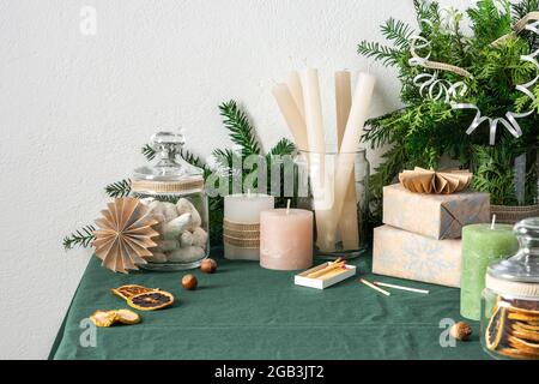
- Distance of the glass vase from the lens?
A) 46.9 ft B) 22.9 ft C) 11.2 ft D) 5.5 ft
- D)
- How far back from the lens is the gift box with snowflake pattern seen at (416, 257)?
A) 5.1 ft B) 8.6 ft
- A)
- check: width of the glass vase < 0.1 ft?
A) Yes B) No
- B)
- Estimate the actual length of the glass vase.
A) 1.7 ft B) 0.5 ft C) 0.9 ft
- B)
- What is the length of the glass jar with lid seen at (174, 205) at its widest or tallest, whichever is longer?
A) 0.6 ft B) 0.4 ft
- A)
